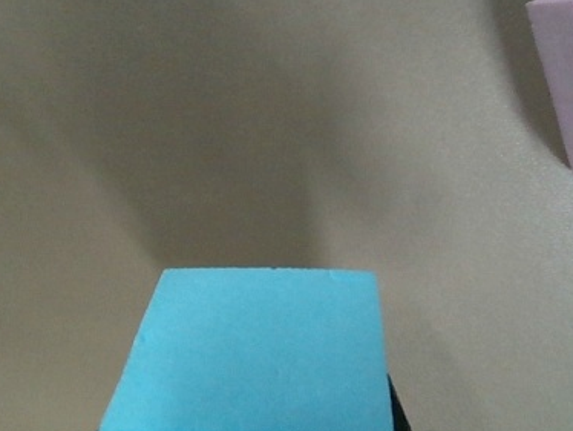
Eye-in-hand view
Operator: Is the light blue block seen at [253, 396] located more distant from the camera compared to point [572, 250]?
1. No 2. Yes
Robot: 1
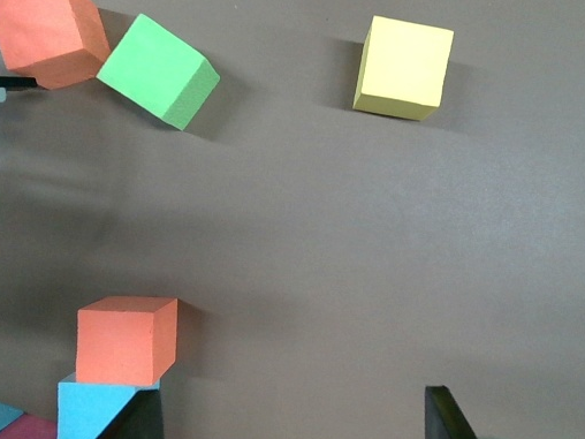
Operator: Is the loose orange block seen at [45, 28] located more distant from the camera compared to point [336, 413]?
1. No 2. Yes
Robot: 1
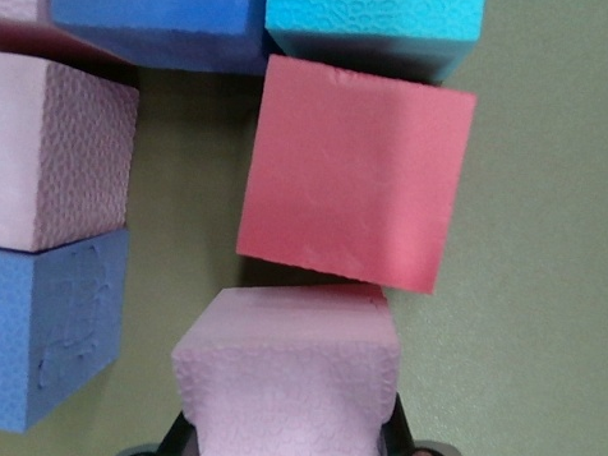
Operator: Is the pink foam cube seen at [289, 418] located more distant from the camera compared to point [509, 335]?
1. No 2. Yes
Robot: 1
